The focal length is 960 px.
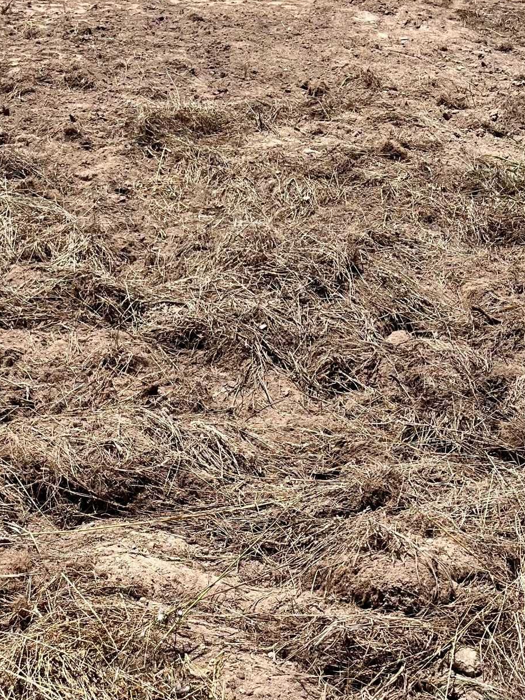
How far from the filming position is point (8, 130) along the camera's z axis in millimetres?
5467

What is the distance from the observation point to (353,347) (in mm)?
4080

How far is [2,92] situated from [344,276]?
8.68 feet

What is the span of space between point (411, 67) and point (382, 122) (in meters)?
0.91

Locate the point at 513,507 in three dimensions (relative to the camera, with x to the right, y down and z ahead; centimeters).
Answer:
(85, 55, 333)

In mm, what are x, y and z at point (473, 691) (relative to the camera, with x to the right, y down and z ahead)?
(616, 990, 2741)

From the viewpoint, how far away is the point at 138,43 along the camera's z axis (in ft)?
21.6

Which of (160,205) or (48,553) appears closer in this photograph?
(48,553)

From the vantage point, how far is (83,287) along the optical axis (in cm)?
425

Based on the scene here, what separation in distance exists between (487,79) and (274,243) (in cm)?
261

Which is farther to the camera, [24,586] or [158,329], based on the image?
[158,329]

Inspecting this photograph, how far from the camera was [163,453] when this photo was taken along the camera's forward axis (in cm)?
341

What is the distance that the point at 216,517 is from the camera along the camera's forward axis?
10.5 feet

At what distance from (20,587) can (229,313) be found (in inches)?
68.4

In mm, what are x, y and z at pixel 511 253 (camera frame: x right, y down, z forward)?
(1160, -432, 4809)

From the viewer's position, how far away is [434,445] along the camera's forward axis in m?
3.63

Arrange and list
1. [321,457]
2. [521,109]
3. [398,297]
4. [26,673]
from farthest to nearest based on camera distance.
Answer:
[521,109] → [398,297] → [321,457] → [26,673]

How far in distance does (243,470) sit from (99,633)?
97 centimetres

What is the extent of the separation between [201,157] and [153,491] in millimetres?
2549

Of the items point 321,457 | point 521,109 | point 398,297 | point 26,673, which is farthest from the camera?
point 521,109

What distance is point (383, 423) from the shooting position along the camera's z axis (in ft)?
12.2

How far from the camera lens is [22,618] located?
2.72 metres

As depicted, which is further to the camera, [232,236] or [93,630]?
[232,236]
